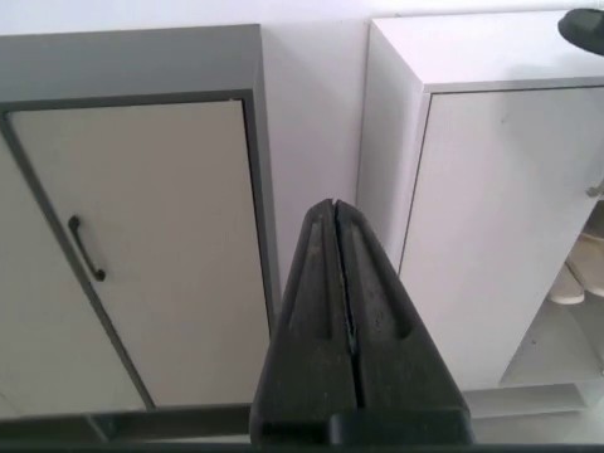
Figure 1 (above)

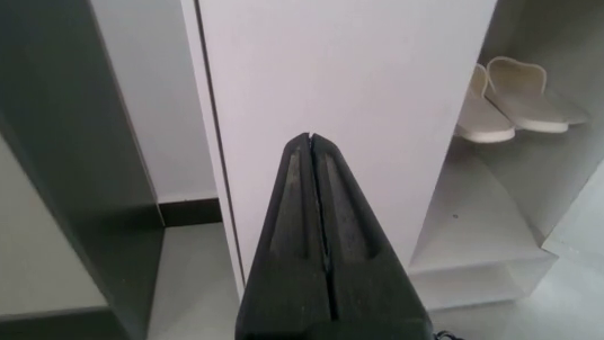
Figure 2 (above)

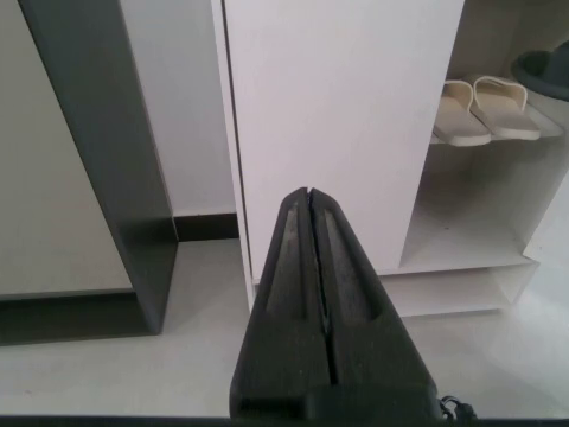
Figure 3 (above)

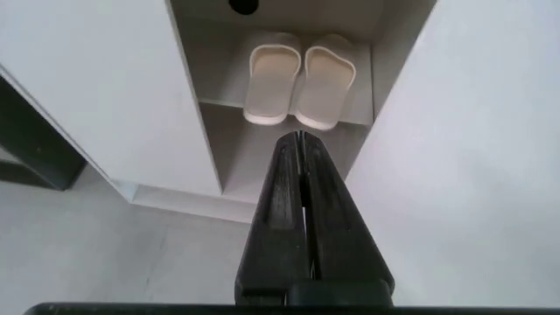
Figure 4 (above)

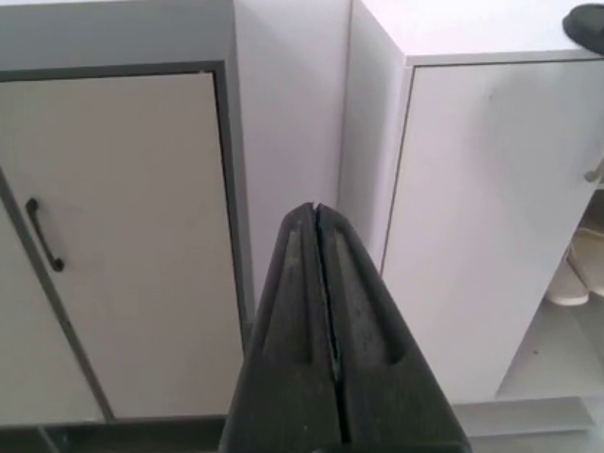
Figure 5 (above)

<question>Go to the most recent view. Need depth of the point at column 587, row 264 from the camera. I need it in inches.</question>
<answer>30.8 inches.</answer>
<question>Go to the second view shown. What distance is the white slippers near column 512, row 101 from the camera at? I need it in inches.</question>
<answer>19.2 inches.</answer>
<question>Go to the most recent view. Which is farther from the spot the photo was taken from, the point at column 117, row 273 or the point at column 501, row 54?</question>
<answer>The point at column 117, row 273.</answer>
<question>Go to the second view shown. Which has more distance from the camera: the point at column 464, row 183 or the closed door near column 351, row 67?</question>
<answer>The point at column 464, row 183.</answer>
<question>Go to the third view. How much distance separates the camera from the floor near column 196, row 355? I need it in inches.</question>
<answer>26.1 inches.</answer>
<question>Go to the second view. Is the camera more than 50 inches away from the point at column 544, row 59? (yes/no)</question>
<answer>No.</answer>
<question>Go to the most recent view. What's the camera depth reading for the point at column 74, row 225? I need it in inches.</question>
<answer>20.7 inches.</answer>
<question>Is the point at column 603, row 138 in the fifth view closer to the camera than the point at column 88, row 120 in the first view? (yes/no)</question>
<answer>No.</answer>
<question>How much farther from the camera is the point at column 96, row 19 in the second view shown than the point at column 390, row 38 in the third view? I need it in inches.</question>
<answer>3.9 inches.</answer>
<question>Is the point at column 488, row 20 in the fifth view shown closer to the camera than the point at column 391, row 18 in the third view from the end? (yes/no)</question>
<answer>No.</answer>
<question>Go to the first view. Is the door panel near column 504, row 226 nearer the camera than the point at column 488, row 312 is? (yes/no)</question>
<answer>Yes.</answer>
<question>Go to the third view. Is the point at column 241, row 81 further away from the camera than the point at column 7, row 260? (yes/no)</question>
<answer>No.</answer>
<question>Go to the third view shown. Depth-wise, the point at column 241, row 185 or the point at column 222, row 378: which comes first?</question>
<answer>The point at column 241, row 185.</answer>
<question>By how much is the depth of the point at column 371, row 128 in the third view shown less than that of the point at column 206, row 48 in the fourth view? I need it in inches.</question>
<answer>3.1 inches.</answer>
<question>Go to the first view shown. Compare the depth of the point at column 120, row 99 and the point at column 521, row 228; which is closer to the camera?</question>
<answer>The point at column 120, row 99.</answer>
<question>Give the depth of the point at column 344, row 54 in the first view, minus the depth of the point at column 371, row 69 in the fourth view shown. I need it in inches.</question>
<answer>3.8 inches.</answer>
